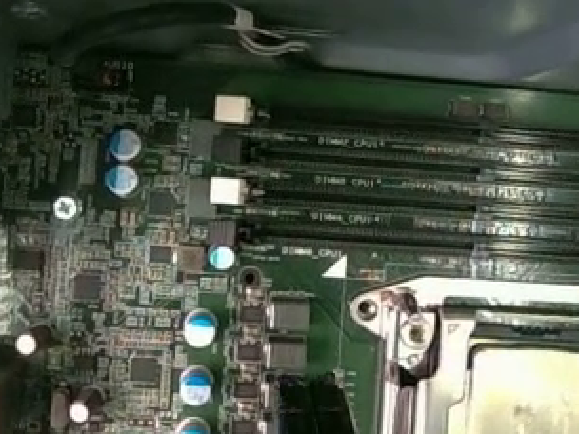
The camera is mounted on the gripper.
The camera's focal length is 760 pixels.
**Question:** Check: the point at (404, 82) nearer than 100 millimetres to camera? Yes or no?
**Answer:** no

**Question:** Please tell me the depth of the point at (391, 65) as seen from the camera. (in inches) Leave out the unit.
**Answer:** 8.1

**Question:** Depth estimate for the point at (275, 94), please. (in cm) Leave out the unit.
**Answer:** 20.6

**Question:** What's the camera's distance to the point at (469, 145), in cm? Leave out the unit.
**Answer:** 21.1

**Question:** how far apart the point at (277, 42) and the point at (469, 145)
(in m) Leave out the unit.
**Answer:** 0.064

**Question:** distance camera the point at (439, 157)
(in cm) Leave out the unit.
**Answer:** 21.0

